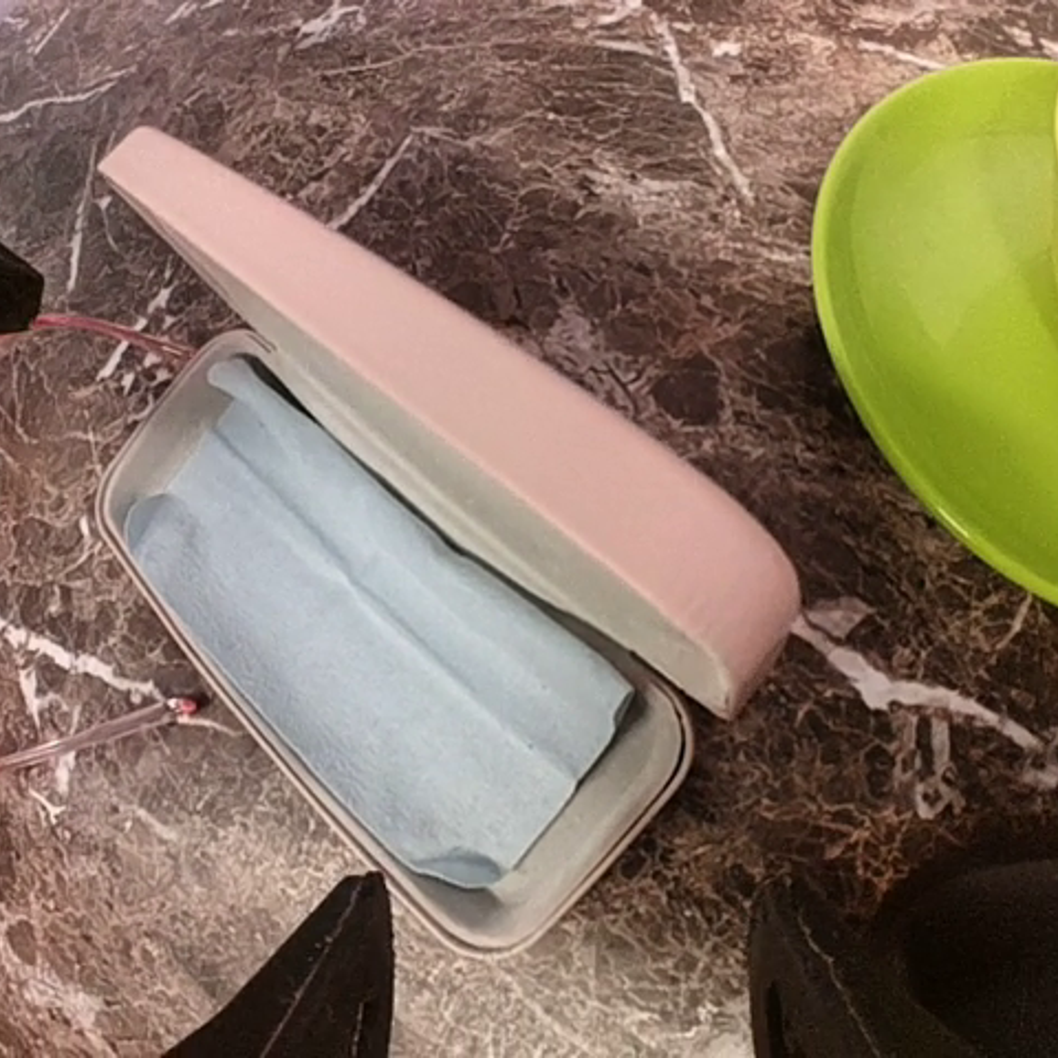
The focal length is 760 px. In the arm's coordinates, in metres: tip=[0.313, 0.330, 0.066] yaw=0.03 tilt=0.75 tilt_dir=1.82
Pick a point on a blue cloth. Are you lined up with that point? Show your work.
Blue cloth: at (439, 704)
Spot straight below the gripper: (614, 866)
Gap right in the picture ≈ -0.039 m
Gap up in the picture ≈ 0.032 m
Picture right, in the arm's axes = (cos(yaw), sin(yaw)) = (cos(0.03), sin(0.03)) = (1.000, 0.030)
Picture up, in the arm's axes = (-sin(yaw), cos(yaw)) = (-0.030, 1.000)
Move = gap right × picture right + gap up × picture up = -0.039 × (1.000, 0.030) + 0.032 × (-0.030, 1.000) = (-0.040, 0.031) m
Goal = tip + move = (0.313, 0.330) + (-0.040, 0.031) = (0.273, 0.361) m
Distance to move = √((-0.040)² + 0.031²) = 0.051 m
Lined up (within 0.02 m)? 0.051 ≥ 0.02, so no
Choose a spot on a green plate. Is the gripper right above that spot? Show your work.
Green plate: at (957, 362)
Spot straight below the gripper: (614, 866)
Gap right in the picture ≈ 0.079 m
Gap up in the picture ≈ 0.101 m
Picture right, in the arm's axes = (cos(yaw), sin(yaw)) = (cos(0.03), sin(0.03)) = (1.000, 0.030)
Picture up, in the arm's axes = (-sin(yaw), cos(yaw)) = (-0.030, 1.000)
Move = gap right × picture right + gap up × picture up = 0.079 × (1.000, 0.030) + 0.101 × (-0.030, 1.000) = (0.076, 0.103) m
Goal = tip + move = (0.313, 0.330) + (0.076, 0.103) = (0.389, 0.433) m
Distance to move = √(0.076² + 0.103²) = 0.128 m
Lined up (within 0.02 m)? 0.128 ≥ 0.02, so no
